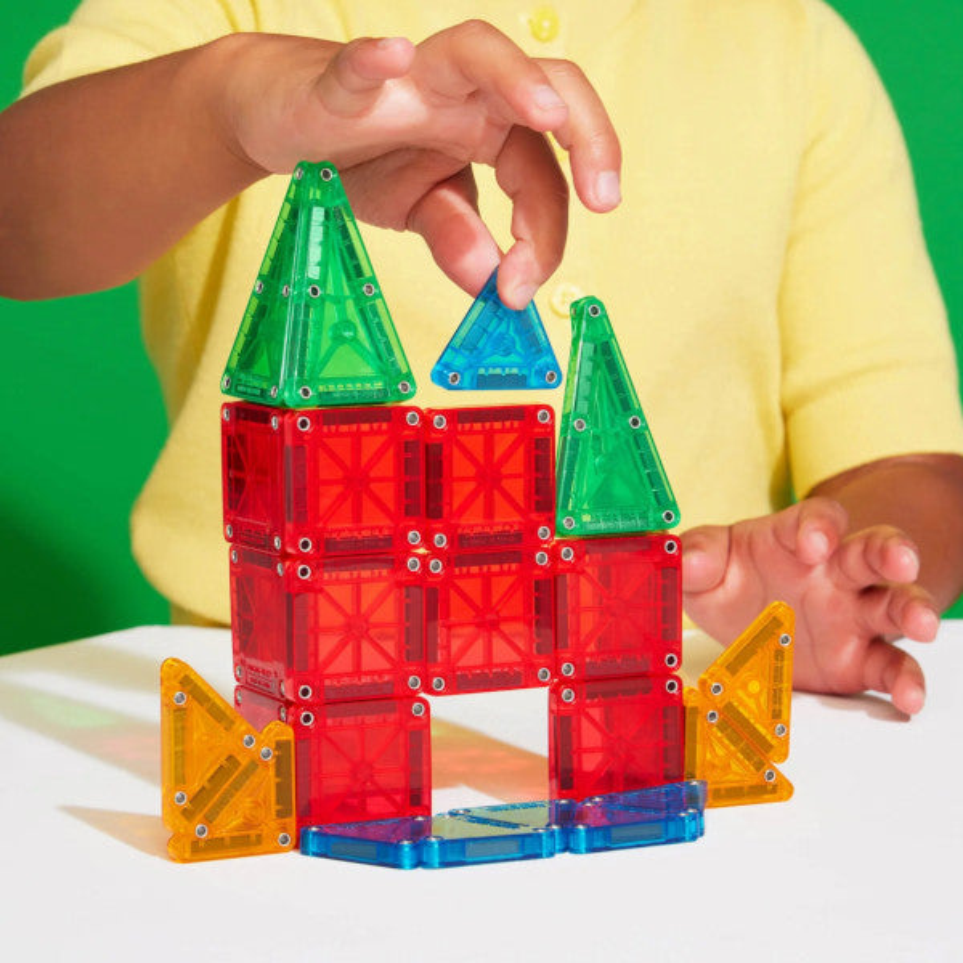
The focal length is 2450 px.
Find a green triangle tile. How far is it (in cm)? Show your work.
Pixel: (318, 308)
Edge pixels: (312, 164), (318, 405)
Span in pixels = √((318 - 312)² + (405 - 164)²) = 241 px
True span ≈ 5.1 cm
Distance = focal length × true span / span in pixels = 2450 × 5.1 / 241 = 51.8 cm
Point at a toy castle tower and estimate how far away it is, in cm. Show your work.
Pixel: (446, 578)
Edge pixels: (273, 236), (581, 848)
Span in pixels = √((581 - 273)² + (848 - 236)²) = 685 px
True span ≈ 14.5 cm
Distance = focal length × true span / span in pixels = 2450 × 14.5 / 685 = 51.9 cm
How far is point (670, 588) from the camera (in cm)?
54.0
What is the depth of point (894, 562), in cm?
61.8
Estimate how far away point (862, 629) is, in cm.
63.0
